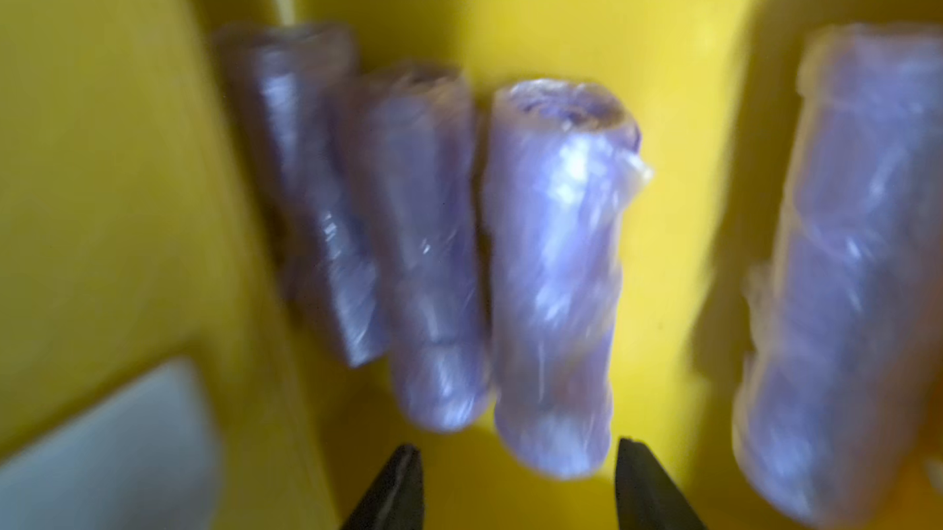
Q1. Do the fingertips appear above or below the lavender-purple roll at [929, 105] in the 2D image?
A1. below

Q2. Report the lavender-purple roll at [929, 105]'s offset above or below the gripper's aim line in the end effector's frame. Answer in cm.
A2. 6.9 cm up

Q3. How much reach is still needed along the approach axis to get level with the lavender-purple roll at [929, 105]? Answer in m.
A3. 0.013 m

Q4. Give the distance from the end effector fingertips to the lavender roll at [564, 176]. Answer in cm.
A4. 5.9 cm

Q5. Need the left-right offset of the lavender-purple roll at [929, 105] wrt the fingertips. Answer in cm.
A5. 7.1 cm to the right

